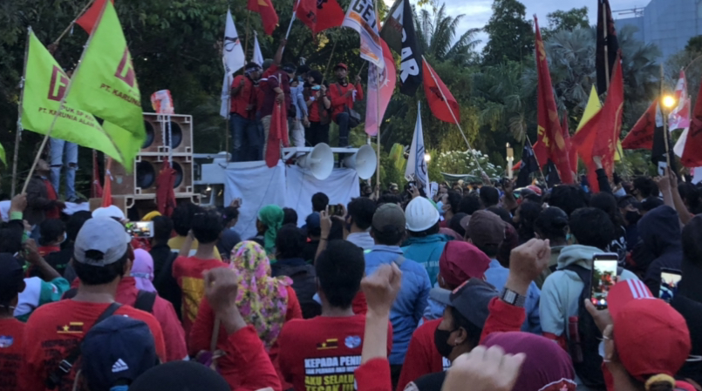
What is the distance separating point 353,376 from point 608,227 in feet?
5.39

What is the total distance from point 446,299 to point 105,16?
17.7 feet

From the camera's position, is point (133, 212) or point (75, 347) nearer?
point (75, 347)

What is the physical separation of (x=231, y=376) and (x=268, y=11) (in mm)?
12737

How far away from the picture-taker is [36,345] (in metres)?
3.46

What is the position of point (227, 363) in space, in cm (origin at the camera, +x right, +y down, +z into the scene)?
(-50, 69, 357)

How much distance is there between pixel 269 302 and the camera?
4.52 m

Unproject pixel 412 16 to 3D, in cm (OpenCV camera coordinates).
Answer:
(91, -267, 1282)

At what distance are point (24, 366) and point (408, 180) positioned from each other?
15.3 meters

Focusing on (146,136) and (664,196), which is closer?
(664,196)

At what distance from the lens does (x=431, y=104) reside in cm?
1376

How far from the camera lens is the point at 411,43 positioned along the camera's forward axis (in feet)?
42.5

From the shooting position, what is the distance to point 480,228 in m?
5.00

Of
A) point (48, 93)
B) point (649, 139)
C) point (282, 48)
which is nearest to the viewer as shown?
point (48, 93)

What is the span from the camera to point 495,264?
4.85 meters

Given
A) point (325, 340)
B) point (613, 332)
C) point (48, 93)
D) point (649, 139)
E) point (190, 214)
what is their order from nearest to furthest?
1. point (613, 332)
2. point (325, 340)
3. point (190, 214)
4. point (48, 93)
5. point (649, 139)

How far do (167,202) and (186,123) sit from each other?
136 inches

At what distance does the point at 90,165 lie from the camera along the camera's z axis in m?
19.7

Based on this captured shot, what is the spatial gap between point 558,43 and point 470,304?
127 feet

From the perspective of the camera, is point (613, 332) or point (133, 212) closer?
point (613, 332)

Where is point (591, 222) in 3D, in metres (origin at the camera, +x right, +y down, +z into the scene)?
(1.27, 0.14, 4.45)

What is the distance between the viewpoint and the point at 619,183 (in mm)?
11817

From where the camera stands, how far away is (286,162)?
14059 mm
